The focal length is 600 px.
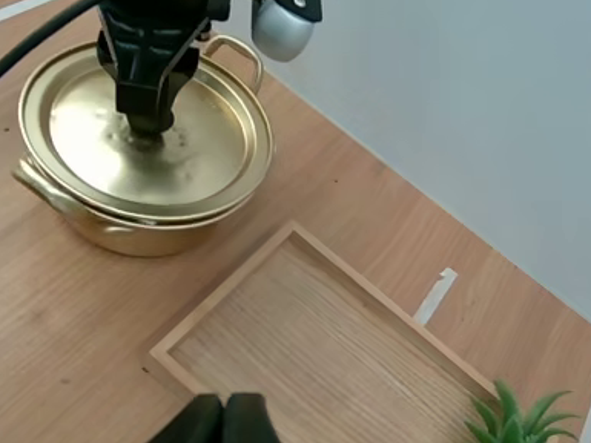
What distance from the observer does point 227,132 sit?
1.439ft

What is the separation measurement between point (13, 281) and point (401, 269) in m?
0.302

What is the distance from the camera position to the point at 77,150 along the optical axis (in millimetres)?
384

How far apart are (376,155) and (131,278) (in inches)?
10.71

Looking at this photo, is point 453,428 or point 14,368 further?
point 453,428

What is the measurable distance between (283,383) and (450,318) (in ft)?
0.551

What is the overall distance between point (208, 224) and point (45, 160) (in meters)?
0.107

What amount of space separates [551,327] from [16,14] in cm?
55.1

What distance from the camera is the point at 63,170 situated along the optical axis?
36.4 centimetres

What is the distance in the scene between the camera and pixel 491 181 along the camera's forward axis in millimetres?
523

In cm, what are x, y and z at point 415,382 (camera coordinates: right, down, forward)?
(8.9, 12.0, 43.6)

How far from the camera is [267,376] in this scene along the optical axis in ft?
1.319

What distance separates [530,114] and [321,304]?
8.73 inches

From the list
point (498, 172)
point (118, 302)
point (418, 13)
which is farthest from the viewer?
point (498, 172)

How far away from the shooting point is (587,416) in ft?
1.574

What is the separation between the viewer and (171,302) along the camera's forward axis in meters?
0.421

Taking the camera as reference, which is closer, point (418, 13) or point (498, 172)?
point (418, 13)

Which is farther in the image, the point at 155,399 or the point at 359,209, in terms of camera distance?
the point at 359,209

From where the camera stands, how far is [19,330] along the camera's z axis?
37.5 centimetres

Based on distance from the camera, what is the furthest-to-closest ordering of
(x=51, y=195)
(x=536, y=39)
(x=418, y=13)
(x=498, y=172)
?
(x=498, y=172)
(x=418, y=13)
(x=536, y=39)
(x=51, y=195)

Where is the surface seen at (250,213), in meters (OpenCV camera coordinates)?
(-0.037, -0.006, 0.491)

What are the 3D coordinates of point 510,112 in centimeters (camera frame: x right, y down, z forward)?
(17.2, -8.7, 48.0)

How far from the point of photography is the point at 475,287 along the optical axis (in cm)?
52.4
